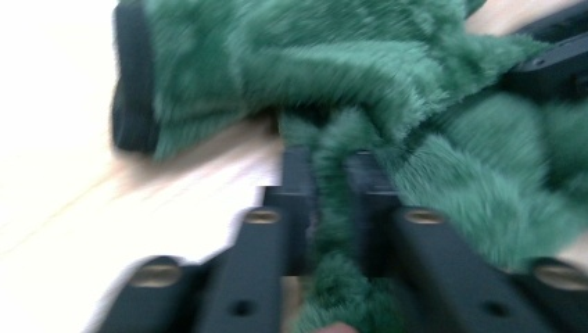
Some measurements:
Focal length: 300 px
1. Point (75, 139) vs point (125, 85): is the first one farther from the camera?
Yes.
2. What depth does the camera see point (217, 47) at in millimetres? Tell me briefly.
Estimated at 98 millimeters.
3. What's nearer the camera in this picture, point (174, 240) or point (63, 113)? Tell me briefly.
Point (174, 240), it seems.
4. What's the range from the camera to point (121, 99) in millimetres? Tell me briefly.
Around 96 millimeters.
